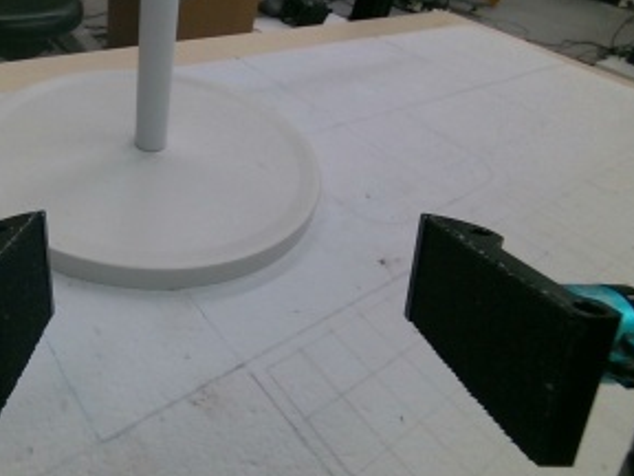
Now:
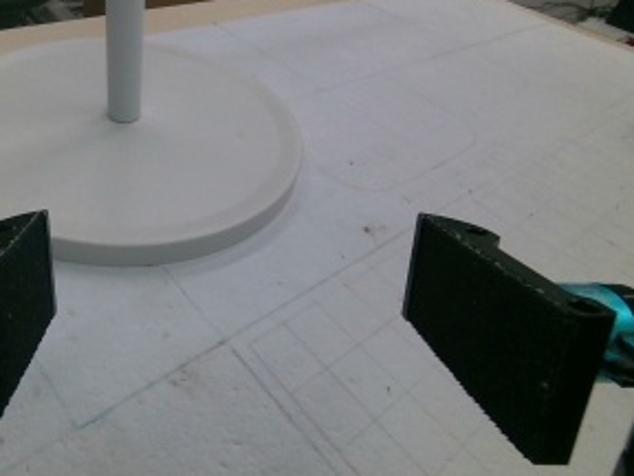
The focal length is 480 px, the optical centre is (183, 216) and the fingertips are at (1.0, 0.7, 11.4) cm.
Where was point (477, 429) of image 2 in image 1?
[490, 461]
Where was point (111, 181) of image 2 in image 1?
[136, 207]
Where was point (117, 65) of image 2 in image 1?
[147, 97]
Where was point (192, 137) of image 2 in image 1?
[215, 167]
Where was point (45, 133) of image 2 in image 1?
[75, 159]
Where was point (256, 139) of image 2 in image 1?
[276, 171]
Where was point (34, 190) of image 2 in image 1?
[64, 213]
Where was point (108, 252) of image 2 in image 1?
[133, 274]
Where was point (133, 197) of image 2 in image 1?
[157, 223]
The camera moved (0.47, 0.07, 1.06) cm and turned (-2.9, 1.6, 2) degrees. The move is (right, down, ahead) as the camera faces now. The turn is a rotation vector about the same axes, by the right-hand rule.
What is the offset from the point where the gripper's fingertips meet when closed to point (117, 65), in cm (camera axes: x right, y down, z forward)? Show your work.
Same point in image 1: (147, 97)
Lens distortion: small
Without the rotation = (147, 97) rotated by (2.9, -1.6, -2) degrees = (128, 72)
Disparity in x = 128 - 117 = 11 px
Pixels from centre = 128 - 183 = -55 px
Depth = (focal length * move right - pixels from centre * move ahead) / disparity = (480 * 0.47 - (-55) * 1.06) / 11 = (225.6 - (-58.3)) / 11 = 283.9 / 11 = 25.8 cm
Right of the camera = (x - centre x) * depth / focal length = (117 - 183) * 25.8 / 480 = -3.5 cm
Down from the camera = (y - centre y) * depth / focal length = (65 - 216) * 25.8 / 480 = -8.1 cm
Offset = (right, down, depth) - fingertips = (-3.5, -8.1, 25.8) - (1.0, 0.7, 11.4) = (-4.5, -8.8, 14.4) cm
Would the fingertips close on that exact spot? no
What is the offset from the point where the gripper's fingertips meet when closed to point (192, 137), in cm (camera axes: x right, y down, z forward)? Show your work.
Same point in image 1: (215, 167)
Lens distortion: small
Without the rotation = (215, 167) rotated by (2.9, -1.6, -2) degrees = (200, 142)
Disparity in x = 200 - 192 = 8 px, too small to triangulate
Depth ~ 26.9 cm
Right of the camera = (x - centre x) * depth / focal length = (192 - 183) * 26.9 / 480 = 0.5 cm
Down from the camera = (y - centre y) * depth / focal length = (137 - 216) * 26.9 / 480 = -4.4 cm
Offset = (right, down, depth) - fingertips = (0.5, -4.4, 26.9) - (1.0, 0.7, 11.4) = (-0.5, -5.1, 15.5) cm
Would the fingertips close on that exact spot? no
